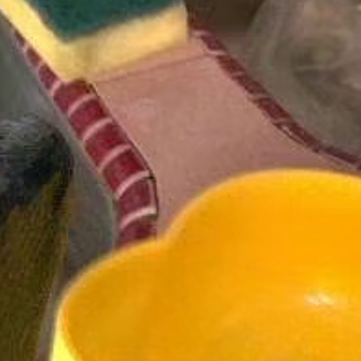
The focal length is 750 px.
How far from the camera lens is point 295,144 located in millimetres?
322

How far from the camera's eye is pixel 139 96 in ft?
1.126

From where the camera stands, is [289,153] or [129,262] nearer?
[129,262]

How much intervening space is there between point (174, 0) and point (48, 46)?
65 mm

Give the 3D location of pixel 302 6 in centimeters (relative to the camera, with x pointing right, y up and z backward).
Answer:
(9.2, 13.2, -54.6)

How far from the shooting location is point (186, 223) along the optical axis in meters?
0.189

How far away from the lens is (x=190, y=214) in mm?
191

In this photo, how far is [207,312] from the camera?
205 mm

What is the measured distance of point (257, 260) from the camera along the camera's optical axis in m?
0.216

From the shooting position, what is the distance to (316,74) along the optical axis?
0.543 meters

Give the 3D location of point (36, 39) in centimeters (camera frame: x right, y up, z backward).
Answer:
(-7.0, 6.9, -36.2)

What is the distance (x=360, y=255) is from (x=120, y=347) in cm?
8.8

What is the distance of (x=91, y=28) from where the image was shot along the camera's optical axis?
0.345m

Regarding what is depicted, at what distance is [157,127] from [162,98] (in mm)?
20

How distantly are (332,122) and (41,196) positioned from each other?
0.471m

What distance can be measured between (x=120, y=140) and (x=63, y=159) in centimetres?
22.6

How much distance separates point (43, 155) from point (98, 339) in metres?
0.075

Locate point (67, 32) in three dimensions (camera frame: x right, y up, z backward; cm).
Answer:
(-5.2, 6.9, -34.1)

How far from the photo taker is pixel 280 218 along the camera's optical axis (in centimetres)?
21.6
